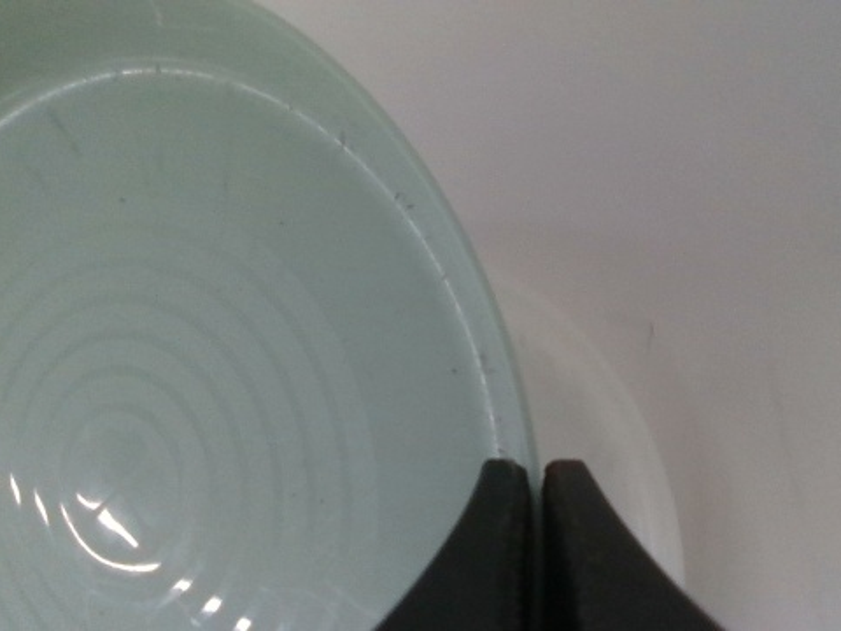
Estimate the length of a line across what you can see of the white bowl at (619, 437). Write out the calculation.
True size ≈ 3.1 cm
Edges: (538, 452), (636, 403)
Size in pixels = √((636 - 538)² + (452 - 403)²) = 110 px
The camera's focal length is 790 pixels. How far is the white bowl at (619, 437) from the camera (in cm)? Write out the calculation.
Depth = focal length · true size / size in pixels = 790 · 3.1 / 110 = 22.3 cm
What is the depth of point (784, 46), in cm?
23.5
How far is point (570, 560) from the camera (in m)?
0.09
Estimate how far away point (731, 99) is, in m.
0.23
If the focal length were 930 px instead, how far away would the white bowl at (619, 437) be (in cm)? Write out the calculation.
Depth = focal length · true size / size in pixels = 930 · 3.1 / 110 = 26.2 cm
